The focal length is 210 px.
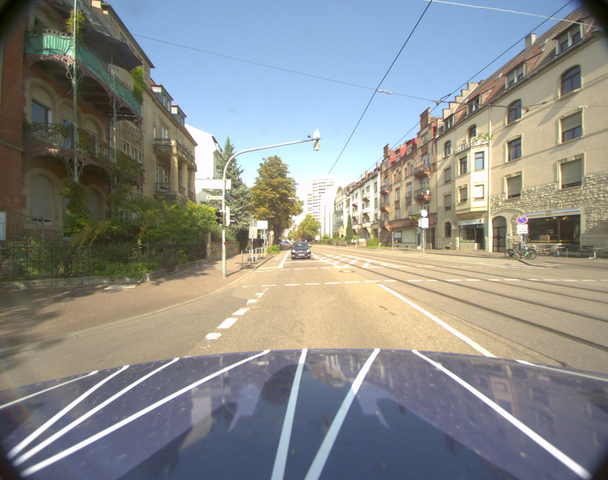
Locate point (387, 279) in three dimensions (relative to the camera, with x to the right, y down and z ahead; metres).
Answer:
(3.35, 1.52, 8.73)

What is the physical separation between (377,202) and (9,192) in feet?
159

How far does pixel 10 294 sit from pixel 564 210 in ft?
97.9

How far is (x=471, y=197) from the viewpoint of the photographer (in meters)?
22.6

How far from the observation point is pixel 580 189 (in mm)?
15210

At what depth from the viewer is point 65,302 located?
5637mm

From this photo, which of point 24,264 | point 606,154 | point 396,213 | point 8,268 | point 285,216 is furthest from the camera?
point 285,216

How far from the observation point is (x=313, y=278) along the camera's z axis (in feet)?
30.3

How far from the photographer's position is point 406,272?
34.3 feet

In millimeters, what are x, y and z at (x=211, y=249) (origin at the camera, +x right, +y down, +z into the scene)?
(-6526, 529, 14907)

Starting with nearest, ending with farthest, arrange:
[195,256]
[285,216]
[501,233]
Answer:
[195,256] < [501,233] < [285,216]

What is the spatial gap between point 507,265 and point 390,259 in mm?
7200

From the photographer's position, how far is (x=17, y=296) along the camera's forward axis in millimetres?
6003

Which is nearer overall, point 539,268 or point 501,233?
point 539,268

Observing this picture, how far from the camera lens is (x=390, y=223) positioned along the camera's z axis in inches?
1633

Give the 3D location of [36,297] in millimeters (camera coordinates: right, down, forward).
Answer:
(-7596, 1548, 6044)

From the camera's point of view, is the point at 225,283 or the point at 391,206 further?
the point at 391,206

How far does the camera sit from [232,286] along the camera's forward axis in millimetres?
8229

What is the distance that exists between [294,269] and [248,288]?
4.69 metres

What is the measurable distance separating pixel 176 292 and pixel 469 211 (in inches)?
1084

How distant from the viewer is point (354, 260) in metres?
16.8

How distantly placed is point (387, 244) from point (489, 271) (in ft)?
108

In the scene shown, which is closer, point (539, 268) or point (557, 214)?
point (539, 268)
